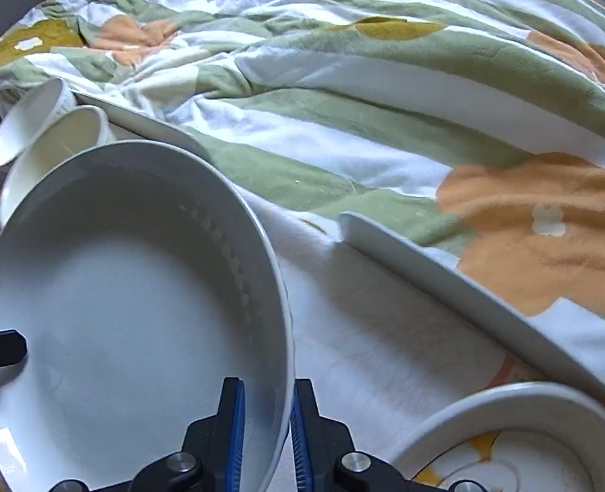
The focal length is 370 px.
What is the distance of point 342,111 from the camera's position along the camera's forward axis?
47.3 centimetres

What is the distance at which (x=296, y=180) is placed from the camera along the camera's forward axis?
17.62 inches

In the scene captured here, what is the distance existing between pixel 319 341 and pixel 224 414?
0.327 ft

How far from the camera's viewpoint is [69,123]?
9.68 inches

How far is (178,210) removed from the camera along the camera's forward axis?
0.14 m

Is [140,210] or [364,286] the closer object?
[140,210]

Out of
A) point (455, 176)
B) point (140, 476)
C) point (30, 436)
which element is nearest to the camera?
point (140, 476)

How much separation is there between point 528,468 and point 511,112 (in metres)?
0.40

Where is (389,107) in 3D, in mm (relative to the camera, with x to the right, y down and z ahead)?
(118, -186, 462)

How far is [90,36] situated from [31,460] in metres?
0.95

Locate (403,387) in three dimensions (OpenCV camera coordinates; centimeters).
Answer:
(5.1, 6.7, 16.7)

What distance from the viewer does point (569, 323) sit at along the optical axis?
0.989 ft

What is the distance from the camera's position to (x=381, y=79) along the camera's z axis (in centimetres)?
44.5

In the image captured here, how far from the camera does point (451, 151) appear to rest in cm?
43.0

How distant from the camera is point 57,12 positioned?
28.95 inches

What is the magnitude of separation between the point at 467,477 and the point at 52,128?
0.37 m

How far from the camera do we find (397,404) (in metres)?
0.16

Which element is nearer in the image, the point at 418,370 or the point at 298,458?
the point at 298,458

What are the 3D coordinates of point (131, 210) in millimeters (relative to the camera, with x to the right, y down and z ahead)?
(-73, -17, 148)

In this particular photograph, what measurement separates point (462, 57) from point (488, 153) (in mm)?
124

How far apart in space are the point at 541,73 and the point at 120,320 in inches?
19.44

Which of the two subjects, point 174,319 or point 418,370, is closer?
point 174,319

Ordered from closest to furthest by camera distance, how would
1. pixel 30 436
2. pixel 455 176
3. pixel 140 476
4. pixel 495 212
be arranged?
pixel 140 476, pixel 30 436, pixel 495 212, pixel 455 176
